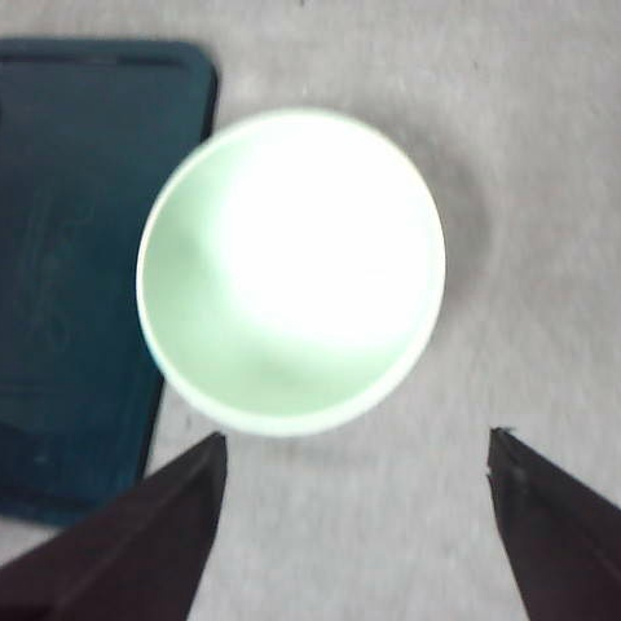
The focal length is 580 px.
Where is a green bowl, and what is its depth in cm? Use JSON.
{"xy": [290, 261], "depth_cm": 31.0}
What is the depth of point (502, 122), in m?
0.301
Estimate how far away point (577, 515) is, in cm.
8.8
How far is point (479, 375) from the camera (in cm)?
28.2
